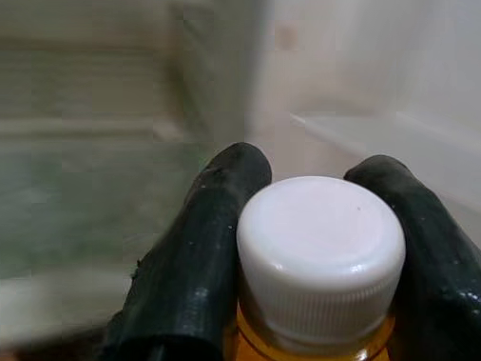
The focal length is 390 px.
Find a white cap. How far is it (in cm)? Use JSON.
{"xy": [322, 248], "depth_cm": 6.0}
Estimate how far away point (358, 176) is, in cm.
9.0
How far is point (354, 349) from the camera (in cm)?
6.4
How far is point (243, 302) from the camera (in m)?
0.065
